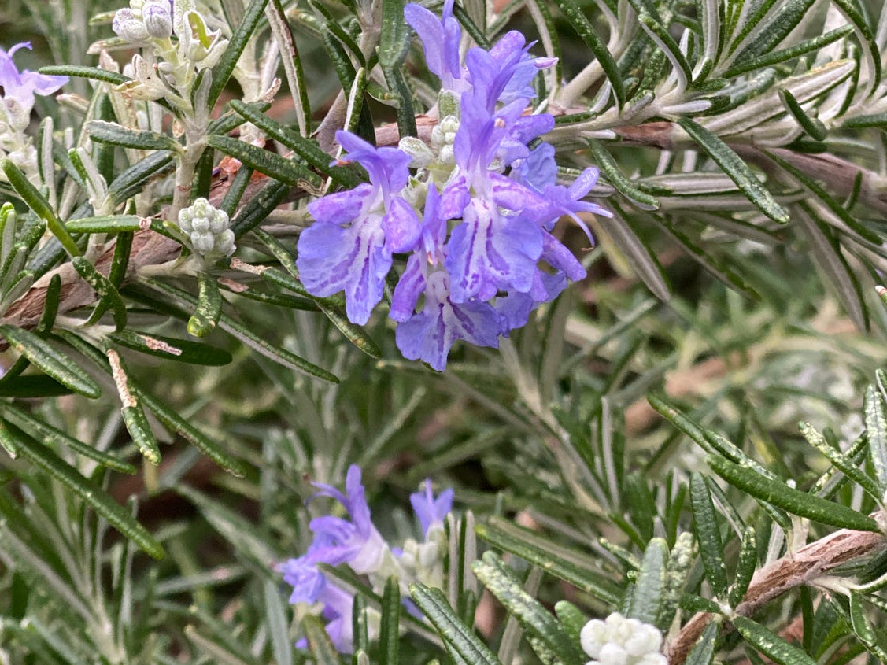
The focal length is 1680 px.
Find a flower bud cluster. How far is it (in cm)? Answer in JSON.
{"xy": [9, 113], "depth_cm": 18.3}
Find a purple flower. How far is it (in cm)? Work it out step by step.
Position in the image: (360, 230)
Edge pixels: (347, 318), (386, 148)
Span in the image = sqrt((386 - 347)**2 + (318 - 148)**2) = 174 px
Real span ~ 1.7 cm
Depth = focal length * real span / span in the image = 1680 * 1.7 / 174 = 16.4 cm
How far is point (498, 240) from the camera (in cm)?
16.3
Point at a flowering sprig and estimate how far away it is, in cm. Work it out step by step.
Position in the image: (457, 203)
Edge pixels: (405, 356), (509, 32)
Span in the image = sqrt((509 - 405)**2 + (356 - 32)**2) = 340 px
Real span ~ 3.4 cm
Depth = focal length * real span / span in the image = 1680 * 3.4 / 340 = 16.8 cm
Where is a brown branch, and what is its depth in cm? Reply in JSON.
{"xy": [17, 316], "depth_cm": 17.9}
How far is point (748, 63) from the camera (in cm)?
18.1
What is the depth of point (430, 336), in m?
0.17
